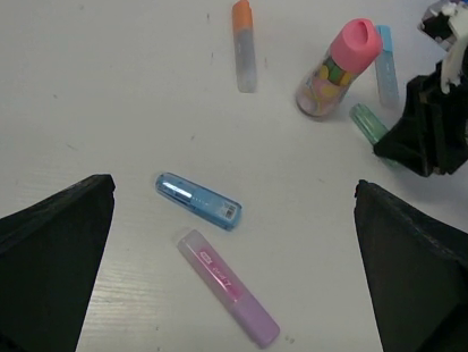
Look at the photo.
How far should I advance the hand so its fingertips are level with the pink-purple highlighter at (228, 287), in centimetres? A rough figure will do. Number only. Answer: 6
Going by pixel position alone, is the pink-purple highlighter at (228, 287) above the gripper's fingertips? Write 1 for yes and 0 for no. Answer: 0
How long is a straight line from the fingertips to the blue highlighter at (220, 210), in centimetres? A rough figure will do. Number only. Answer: 27
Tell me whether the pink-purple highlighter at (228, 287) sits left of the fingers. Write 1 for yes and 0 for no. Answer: 1
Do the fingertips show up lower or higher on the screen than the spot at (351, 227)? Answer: higher
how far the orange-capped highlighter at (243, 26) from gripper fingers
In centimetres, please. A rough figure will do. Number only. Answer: 39
